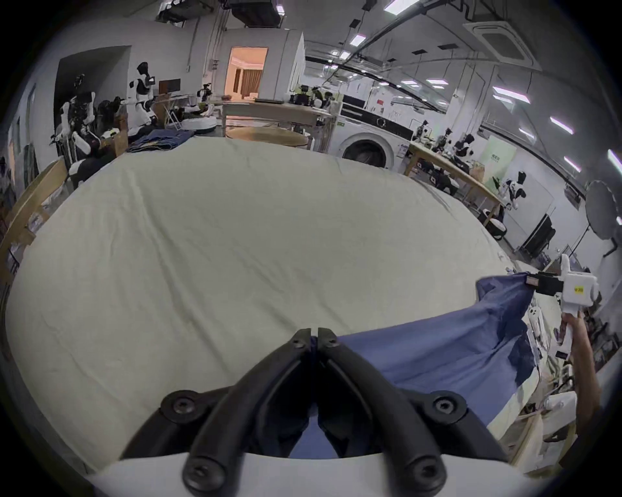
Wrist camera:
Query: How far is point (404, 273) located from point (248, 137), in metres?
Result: Approximately 1.524m.
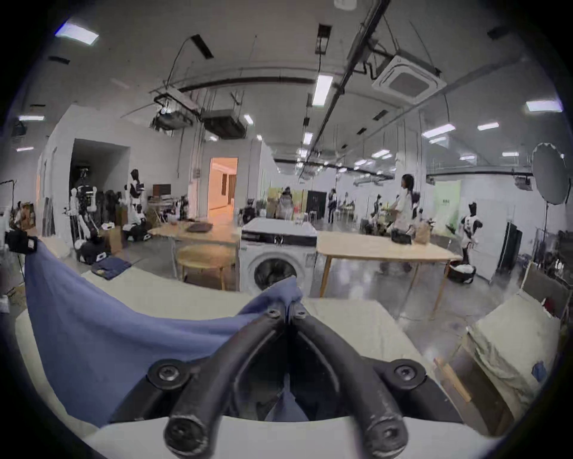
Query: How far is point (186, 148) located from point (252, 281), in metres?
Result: Approximately 5.921m.
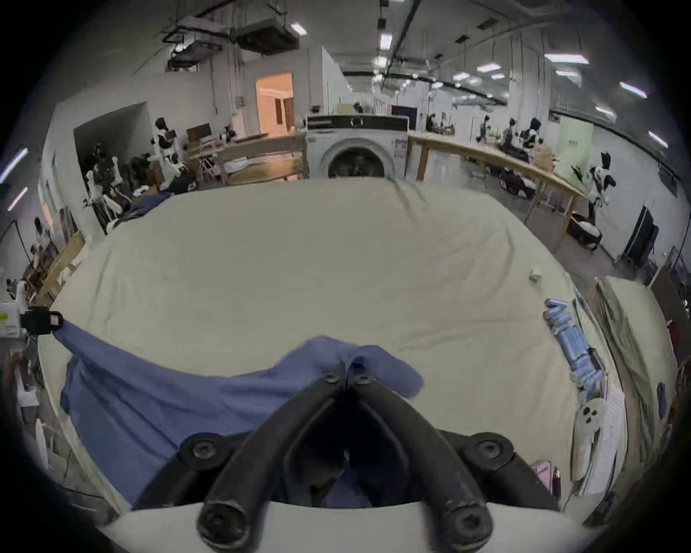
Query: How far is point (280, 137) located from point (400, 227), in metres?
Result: Approximately 1.189m.
